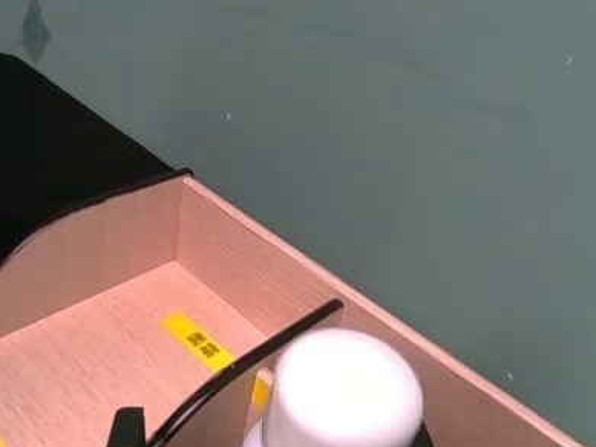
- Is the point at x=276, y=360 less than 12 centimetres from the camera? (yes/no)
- No
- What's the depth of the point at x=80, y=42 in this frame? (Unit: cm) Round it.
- I'd estimate 63 centimetres.
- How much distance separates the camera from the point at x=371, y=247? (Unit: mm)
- I'd say 455 millimetres.
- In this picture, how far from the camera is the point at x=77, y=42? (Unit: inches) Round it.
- The depth is 25 inches.
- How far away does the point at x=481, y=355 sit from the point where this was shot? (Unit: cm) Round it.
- Approximately 42 centimetres.
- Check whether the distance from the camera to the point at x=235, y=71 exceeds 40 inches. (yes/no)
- No
